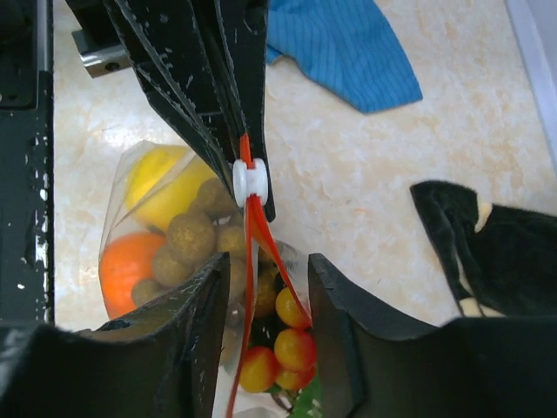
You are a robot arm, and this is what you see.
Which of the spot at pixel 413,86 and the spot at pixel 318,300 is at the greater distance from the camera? the spot at pixel 413,86
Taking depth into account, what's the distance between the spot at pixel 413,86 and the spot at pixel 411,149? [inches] 4 inches
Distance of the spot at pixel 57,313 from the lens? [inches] 13 inches
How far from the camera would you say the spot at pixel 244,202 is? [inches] 5 inches
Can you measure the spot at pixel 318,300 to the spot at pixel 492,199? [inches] 19 inches
